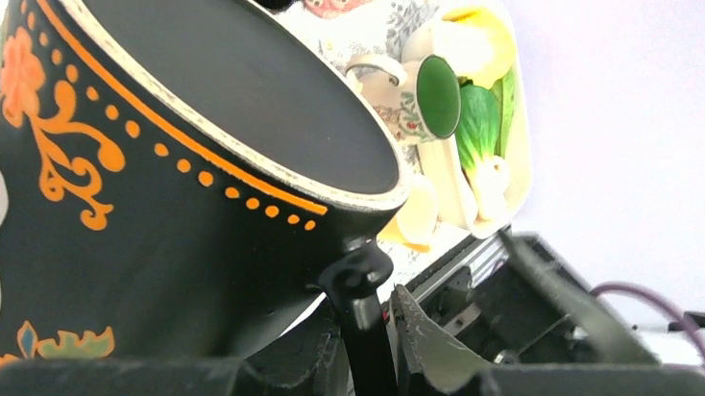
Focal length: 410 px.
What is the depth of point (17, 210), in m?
0.087
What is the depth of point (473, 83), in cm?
64.5
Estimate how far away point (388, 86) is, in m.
0.495
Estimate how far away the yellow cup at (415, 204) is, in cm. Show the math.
True span ~ 8.9 cm
Endpoints: (403, 245), (424, 176)
Apparent span = sqrt((424 - 403)**2 + (245 - 176)**2) = 72 px
Distance = focal length * true span / apparent span = 410 * 8.9 / 72 = 50.7 cm
